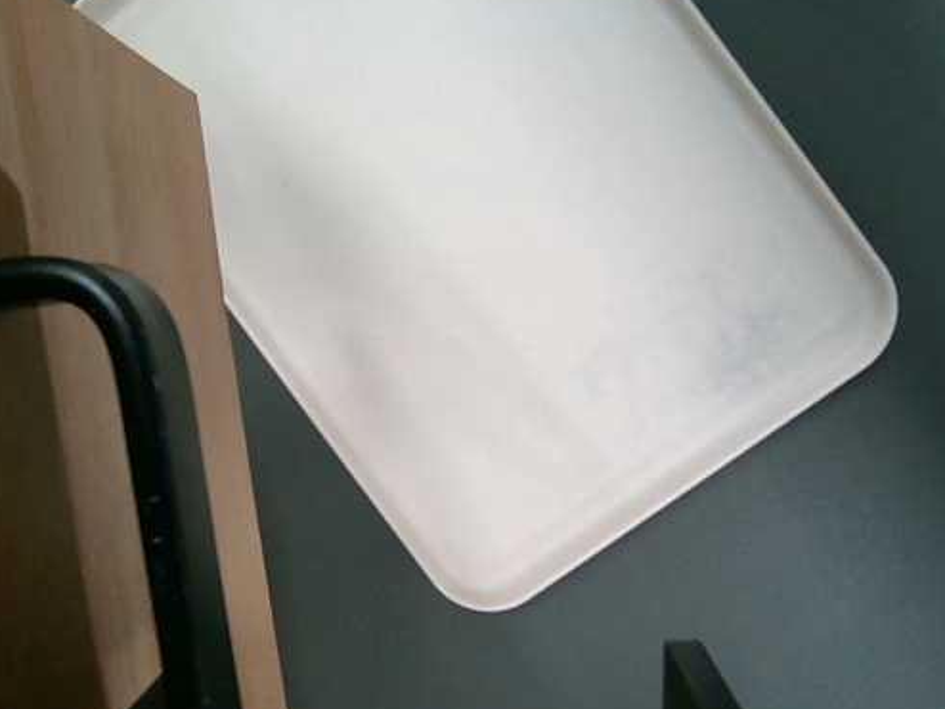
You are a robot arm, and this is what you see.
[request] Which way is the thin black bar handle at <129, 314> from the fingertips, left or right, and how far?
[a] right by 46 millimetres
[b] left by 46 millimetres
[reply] [b]
